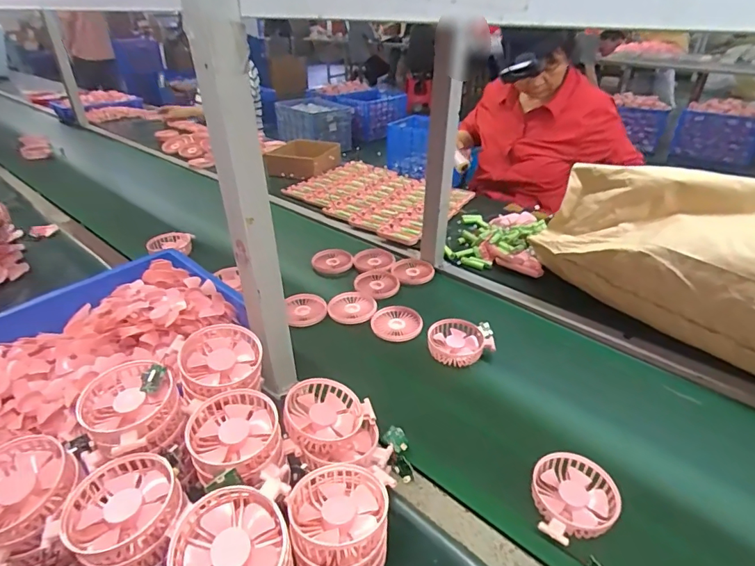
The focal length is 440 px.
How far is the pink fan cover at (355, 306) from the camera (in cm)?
82.2
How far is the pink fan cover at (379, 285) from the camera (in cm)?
88.6
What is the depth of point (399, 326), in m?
0.774
